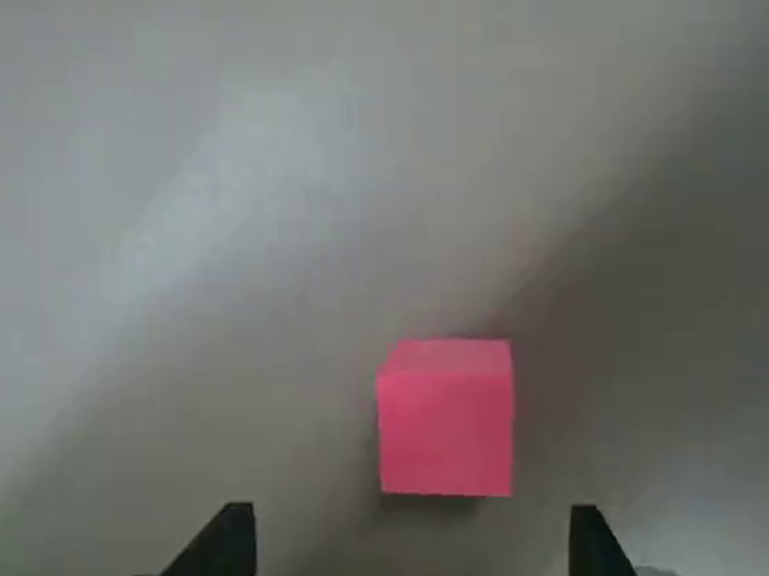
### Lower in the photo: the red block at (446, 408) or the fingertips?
The fingertips

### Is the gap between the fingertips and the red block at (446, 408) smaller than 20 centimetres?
Yes

